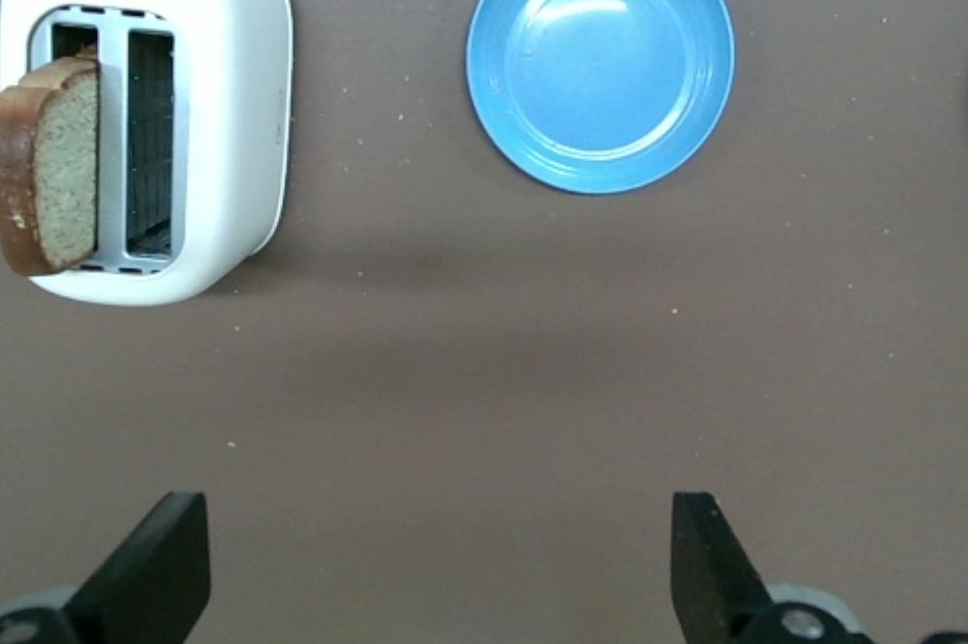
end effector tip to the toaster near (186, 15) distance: 355 mm.
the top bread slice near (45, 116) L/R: Left.
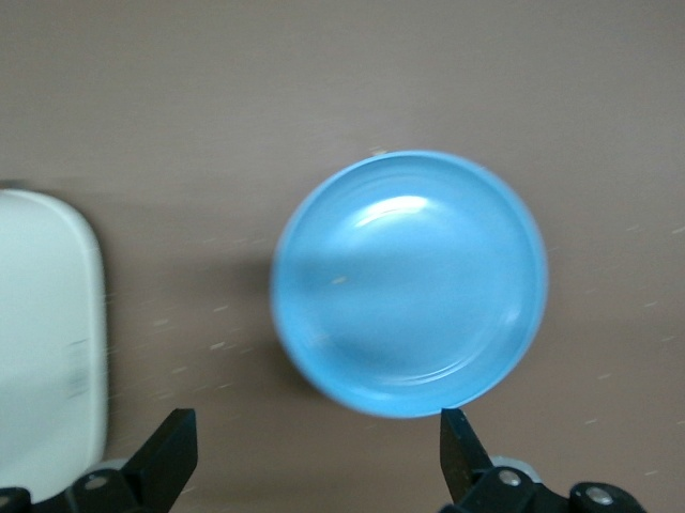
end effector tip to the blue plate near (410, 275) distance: 178 mm.
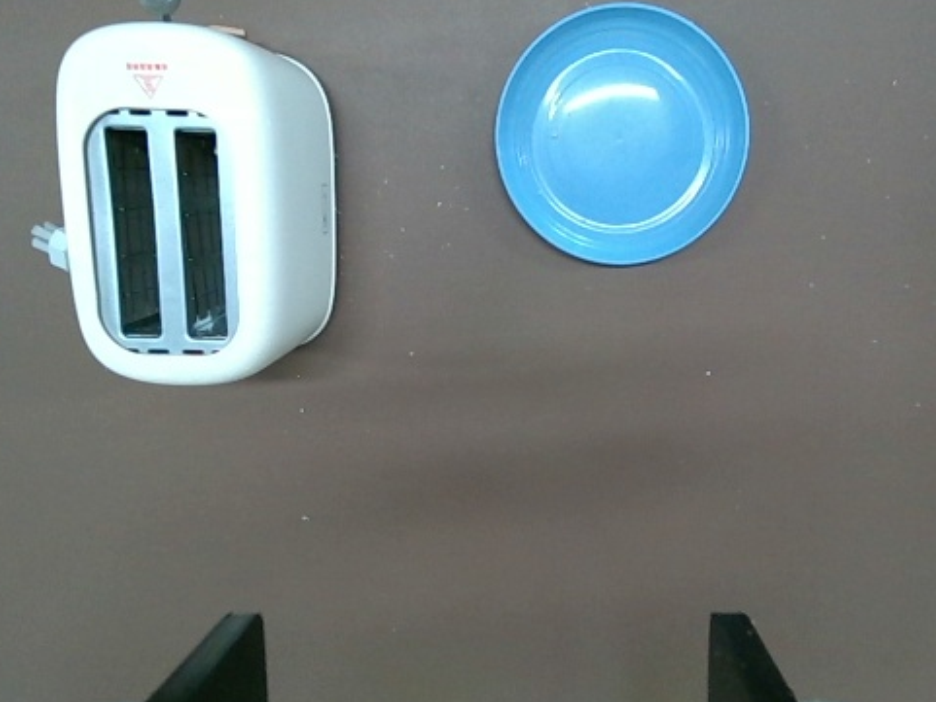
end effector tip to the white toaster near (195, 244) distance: 401 mm.
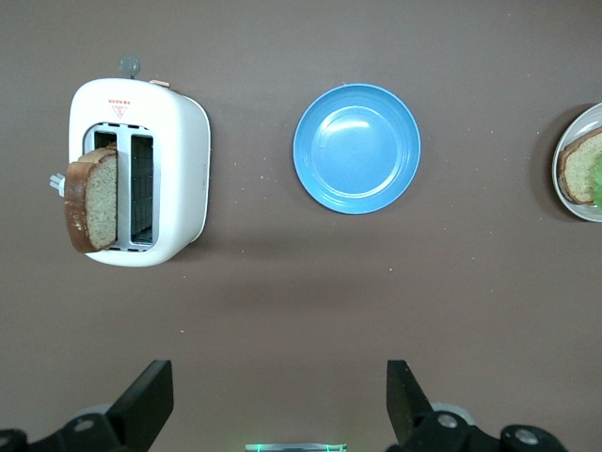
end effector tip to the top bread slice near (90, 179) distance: 308 mm.
